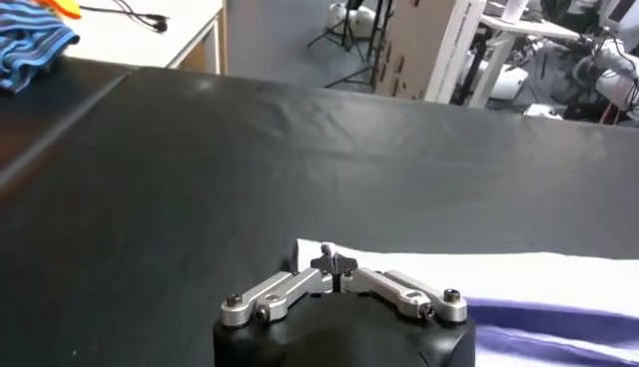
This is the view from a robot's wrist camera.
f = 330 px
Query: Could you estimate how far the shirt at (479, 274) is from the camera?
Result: 29.3cm
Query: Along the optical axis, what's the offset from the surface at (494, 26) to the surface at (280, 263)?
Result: -91.8cm
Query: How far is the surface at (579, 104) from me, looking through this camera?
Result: 193.4cm
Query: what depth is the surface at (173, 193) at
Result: 33.5cm
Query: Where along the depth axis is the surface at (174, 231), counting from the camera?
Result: 29.9cm
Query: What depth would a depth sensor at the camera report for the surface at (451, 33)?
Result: 116.2cm
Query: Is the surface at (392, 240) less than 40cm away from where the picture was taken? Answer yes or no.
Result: Yes
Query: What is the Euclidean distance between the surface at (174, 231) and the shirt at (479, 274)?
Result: 28.0cm
